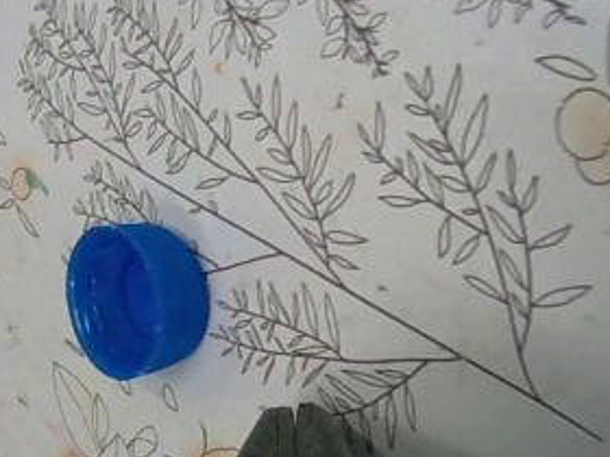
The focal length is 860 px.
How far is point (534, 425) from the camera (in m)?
0.126
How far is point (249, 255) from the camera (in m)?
0.160
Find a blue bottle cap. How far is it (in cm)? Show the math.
Pixel: (138, 286)
Opposite edges: (125, 226), (149, 370)
Apparent size = sqrt((149 - 125)^2 + (370 - 226)^2) = 146 px
True size: about 2.8 cm
Distance from the camera = focal length * true size / apparent size = 860 * 2.8 / 146 = 16.5 cm
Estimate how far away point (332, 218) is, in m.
0.146
